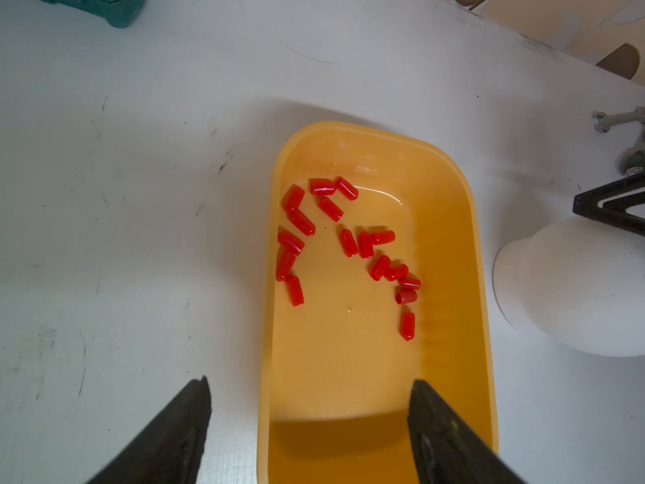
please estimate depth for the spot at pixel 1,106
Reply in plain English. I'd say 7.0 in.
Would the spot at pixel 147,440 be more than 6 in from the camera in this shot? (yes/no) No
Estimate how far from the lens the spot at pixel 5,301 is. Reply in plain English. Roughly 6.4 in from the viewpoint.
